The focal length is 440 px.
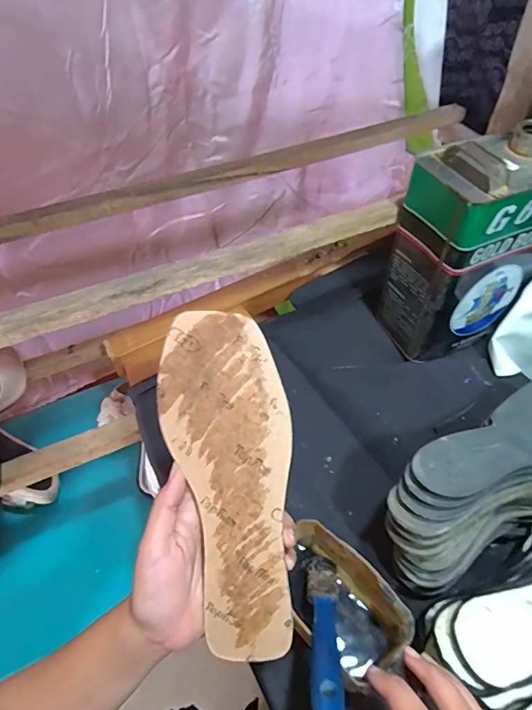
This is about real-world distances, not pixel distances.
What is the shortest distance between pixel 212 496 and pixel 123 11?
804 millimetres

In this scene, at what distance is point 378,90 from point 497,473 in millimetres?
834

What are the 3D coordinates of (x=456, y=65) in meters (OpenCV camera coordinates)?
(0.322, -0.489, 0.741)

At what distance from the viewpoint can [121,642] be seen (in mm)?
283

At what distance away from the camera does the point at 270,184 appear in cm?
100.9

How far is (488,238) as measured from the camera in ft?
1.436

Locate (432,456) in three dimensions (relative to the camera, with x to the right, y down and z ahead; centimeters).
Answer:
(14.3, 8.7, 36.9)

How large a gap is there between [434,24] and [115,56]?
0.542 m

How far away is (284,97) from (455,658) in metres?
0.973

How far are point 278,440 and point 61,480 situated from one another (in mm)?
615

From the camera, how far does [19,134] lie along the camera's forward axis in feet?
2.405

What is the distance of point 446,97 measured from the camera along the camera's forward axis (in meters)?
0.765

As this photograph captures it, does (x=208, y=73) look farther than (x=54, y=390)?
No

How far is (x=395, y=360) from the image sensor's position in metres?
0.598

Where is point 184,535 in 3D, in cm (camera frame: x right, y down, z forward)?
(-5.3, 11.8, 28.3)

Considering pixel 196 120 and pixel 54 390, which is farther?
pixel 54 390

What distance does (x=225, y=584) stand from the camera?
0.929 feet

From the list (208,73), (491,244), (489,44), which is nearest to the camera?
(491,244)

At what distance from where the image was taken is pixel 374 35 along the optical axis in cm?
84.3

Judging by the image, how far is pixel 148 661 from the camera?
0.284 m

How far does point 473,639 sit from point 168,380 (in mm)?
302

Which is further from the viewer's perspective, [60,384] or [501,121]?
[60,384]

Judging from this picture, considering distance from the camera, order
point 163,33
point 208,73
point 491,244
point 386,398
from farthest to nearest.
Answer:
point 208,73
point 163,33
point 386,398
point 491,244
